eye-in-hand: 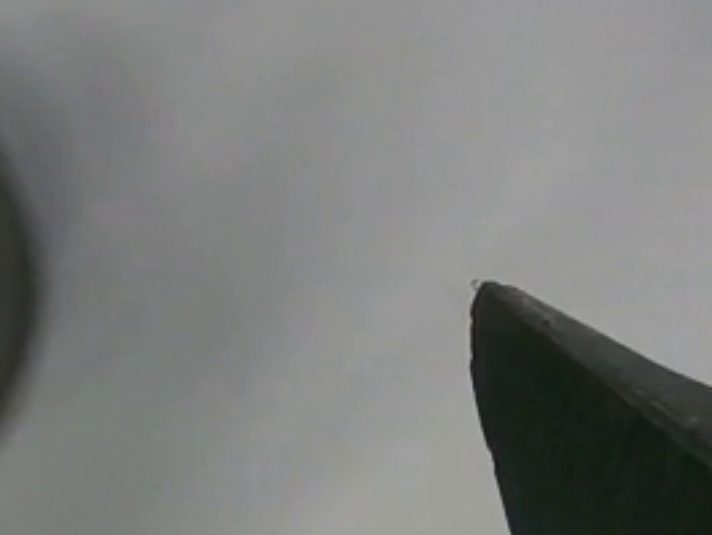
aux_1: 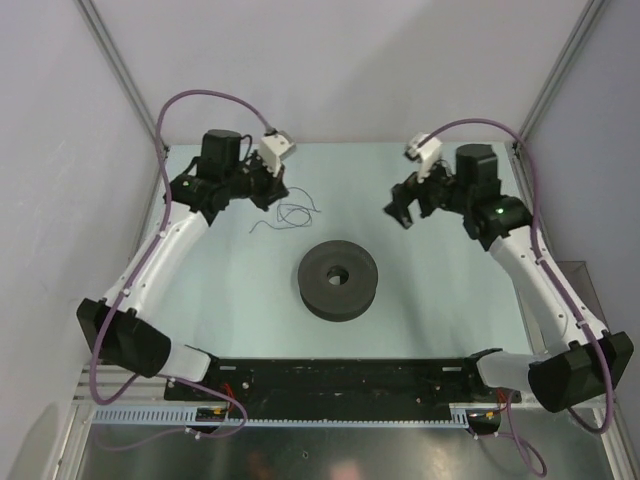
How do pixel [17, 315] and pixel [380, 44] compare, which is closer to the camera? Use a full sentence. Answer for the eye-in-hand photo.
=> For pixel [17, 315] versus pixel [380, 44], closer to the camera is pixel [17, 315].
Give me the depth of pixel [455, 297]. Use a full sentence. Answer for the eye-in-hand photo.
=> In camera coordinates, pixel [455, 297] has a depth of 18.1 inches.
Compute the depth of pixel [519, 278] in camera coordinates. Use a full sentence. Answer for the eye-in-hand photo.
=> The z-distance from the camera to pixel [519, 278] is 18.4 inches.
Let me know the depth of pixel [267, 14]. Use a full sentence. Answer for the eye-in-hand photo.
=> Relative to the camera, pixel [267, 14] sits at a depth of 18.2 inches.
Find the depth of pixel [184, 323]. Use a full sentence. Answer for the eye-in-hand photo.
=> Looking through the camera, pixel [184, 323] is about 16.9 inches away.
